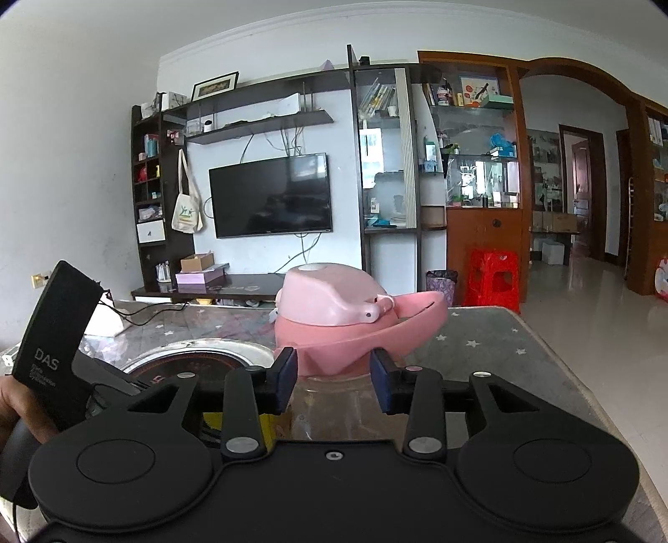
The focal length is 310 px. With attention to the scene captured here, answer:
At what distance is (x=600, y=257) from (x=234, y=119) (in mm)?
5375

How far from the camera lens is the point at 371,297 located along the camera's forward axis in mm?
206

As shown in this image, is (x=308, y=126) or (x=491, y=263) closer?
(x=491, y=263)

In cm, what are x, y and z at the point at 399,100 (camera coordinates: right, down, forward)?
(44.5, -119.5, 183.0)

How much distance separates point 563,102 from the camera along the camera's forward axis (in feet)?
9.914

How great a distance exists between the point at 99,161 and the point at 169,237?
97.3cm

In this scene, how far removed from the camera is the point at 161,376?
17.45 inches

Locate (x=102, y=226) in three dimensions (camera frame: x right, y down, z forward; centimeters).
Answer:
(-194.5, -42.7, 206.9)

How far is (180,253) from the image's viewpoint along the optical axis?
2606 mm

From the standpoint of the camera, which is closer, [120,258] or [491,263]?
[491,263]

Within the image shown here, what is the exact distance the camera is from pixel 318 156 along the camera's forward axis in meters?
2.337

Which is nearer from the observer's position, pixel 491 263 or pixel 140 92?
pixel 491 263

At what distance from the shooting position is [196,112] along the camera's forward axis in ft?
7.572

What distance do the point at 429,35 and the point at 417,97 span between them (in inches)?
28.05

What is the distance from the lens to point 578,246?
152.91 inches

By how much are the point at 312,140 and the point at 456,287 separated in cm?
164.7

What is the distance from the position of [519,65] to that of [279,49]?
83.15 inches

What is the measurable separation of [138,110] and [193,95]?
0.667 metres

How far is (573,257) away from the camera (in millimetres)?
3849

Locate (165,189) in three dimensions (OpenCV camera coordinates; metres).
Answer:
(-1.468, -0.772, 2.369)

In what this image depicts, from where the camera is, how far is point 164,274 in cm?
259.7
